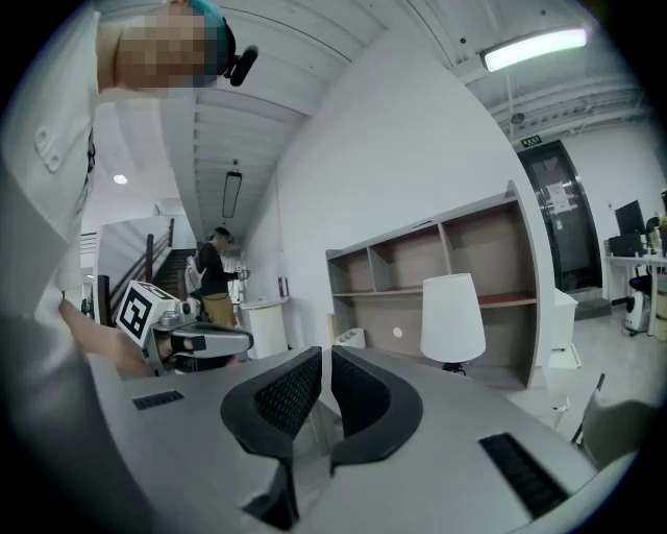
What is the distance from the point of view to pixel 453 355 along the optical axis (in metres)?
0.255

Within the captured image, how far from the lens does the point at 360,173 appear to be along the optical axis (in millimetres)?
868

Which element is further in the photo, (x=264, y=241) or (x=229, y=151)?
(x=264, y=241)

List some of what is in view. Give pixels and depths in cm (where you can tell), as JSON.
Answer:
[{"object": "lamp", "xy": [451, 318], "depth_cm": 27.4}, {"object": "person", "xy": [217, 276]}]

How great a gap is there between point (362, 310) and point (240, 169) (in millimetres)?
2492

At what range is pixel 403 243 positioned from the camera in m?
0.694

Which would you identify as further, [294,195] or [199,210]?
[199,210]

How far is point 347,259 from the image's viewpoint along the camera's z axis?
965mm

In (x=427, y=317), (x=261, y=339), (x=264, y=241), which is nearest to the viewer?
(x=427, y=317)

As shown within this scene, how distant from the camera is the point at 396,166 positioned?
26.99 inches

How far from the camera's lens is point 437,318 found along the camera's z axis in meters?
0.301

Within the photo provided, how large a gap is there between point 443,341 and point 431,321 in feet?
0.168

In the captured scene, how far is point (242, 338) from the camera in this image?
0.192 meters

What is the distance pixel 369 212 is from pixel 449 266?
534 mm

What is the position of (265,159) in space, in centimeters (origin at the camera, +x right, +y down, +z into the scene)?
(-94.9, -149.5, 185.4)

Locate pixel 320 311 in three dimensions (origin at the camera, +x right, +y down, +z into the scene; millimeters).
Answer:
(-104, 374, 1261)

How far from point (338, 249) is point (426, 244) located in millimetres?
577

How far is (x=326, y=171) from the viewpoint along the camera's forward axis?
1.114 metres
